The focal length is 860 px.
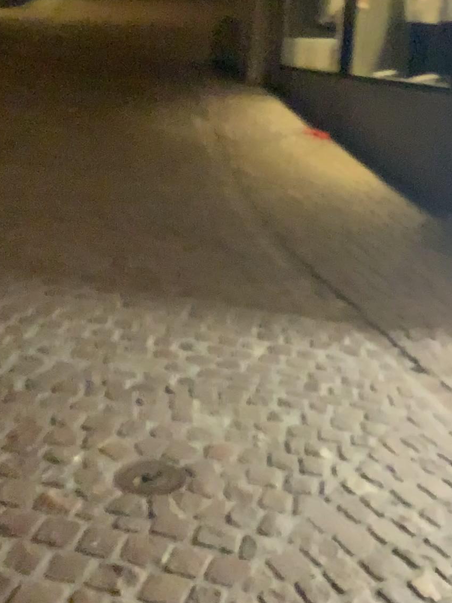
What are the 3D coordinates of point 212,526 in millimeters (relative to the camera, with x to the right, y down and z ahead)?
(-35, 566, 2126)

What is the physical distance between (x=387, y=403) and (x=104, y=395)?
3.21 ft

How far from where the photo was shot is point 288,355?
323 centimetres

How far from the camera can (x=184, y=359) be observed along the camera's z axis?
10.0 ft

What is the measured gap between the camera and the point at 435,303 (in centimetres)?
392

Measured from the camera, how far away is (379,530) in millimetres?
2215

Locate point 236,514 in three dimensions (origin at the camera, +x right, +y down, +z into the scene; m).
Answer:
(0.03, 0.55, 2.19)

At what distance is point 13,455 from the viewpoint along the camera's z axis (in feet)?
7.60

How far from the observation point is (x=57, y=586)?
1842 millimetres

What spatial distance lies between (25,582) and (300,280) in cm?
247

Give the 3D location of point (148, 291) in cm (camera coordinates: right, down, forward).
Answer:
(-33, -4, 366)

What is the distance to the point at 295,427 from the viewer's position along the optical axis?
2692 mm

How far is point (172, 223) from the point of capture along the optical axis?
4.61 meters

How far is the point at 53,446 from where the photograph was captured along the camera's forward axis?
93.7 inches
